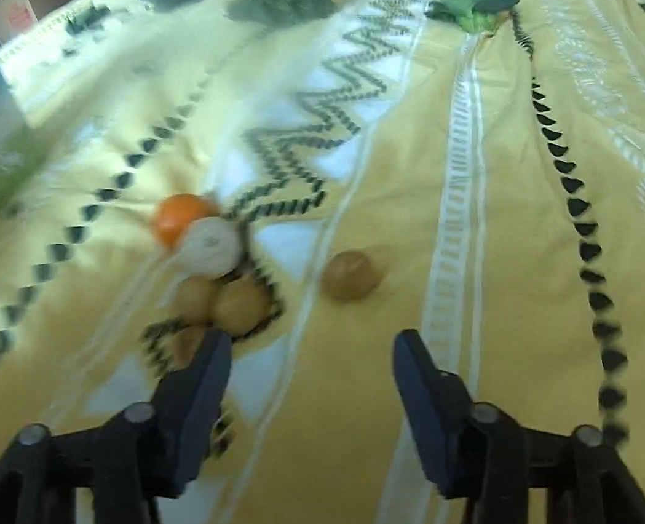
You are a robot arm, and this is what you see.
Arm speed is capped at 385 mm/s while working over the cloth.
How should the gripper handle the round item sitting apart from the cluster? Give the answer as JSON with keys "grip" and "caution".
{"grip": "close gently on opposite sides", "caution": "it may roll or bruise, so avoid squeezing hard or snagging the cloth"}
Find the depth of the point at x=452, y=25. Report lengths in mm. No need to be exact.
373
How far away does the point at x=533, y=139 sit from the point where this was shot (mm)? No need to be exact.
225
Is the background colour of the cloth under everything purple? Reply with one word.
Yellow
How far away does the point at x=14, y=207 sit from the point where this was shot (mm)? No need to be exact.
234
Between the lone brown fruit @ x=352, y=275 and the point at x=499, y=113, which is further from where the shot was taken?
point at x=499, y=113
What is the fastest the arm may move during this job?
385 mm/s
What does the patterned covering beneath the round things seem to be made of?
Woven fabric, probably cotton
